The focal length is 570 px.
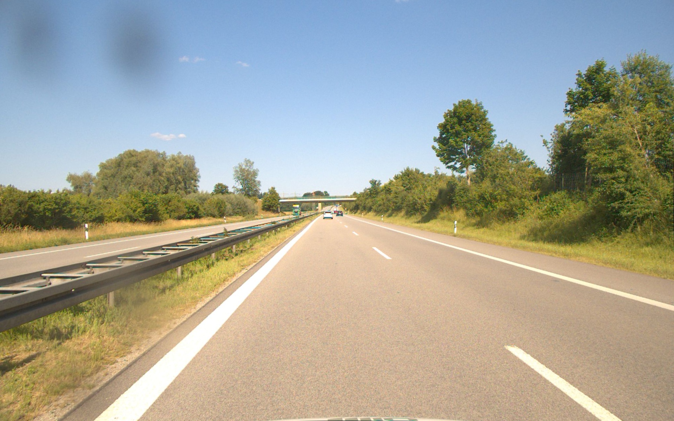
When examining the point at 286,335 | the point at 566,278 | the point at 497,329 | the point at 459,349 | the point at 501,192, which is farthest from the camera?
the point at 501,192

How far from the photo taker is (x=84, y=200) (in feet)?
195

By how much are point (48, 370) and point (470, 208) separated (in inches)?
1863

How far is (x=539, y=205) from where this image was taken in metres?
36.9

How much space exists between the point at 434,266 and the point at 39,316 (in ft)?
38.5

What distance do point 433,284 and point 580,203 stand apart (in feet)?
73.1

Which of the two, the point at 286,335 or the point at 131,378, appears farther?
the point at 286,335

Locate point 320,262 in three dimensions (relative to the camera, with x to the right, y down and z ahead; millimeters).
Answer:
(-653, 1558, 16703)

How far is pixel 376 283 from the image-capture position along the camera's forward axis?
1216cm

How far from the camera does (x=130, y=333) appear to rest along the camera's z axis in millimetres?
6852

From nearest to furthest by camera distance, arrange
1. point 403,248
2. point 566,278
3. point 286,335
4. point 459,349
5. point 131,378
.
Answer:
point 131,378 < point 459,349 < point 286,335 < point 566,278 < point 403,248

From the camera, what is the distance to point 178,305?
8812mm

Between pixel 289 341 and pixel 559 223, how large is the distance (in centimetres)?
2786

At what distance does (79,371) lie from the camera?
525cm

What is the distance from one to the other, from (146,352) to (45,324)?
169 centimetres

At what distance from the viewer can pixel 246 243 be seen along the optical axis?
2300 centimetres

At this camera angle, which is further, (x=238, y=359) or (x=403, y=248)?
(x=403, y=248)

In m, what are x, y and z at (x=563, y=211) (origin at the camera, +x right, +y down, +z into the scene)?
(12.67, 0.22, 32.56)

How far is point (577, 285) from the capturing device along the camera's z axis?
39.4ft

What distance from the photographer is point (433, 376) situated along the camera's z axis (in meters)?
5.23

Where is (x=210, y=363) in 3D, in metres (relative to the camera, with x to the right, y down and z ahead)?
(-1.31, 1.49, 5.63)

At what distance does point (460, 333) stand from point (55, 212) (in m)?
52.1

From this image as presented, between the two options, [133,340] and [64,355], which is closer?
[64,355]
